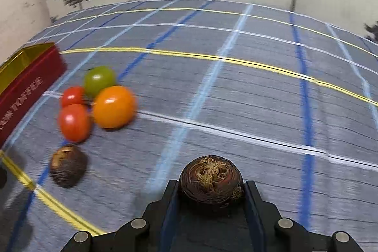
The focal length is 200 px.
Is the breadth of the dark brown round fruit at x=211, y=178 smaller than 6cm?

Yes

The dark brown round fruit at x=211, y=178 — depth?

10.1cm

